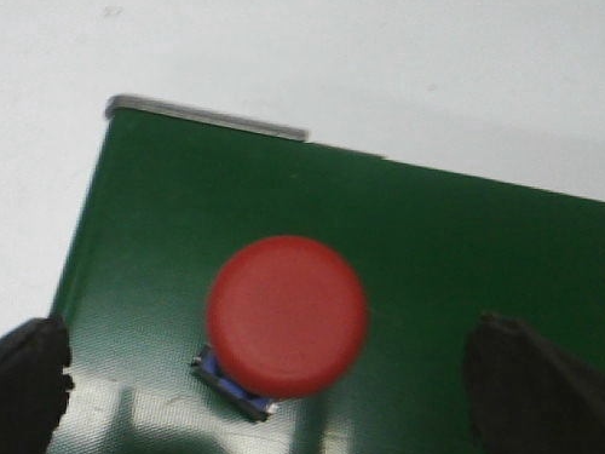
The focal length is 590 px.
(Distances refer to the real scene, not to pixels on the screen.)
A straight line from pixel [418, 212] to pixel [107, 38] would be 19 cm long.
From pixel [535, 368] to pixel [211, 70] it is 26 cm.
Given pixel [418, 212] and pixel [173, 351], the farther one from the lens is pixel [418, 212].
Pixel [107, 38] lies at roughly 31 cm from the camera.
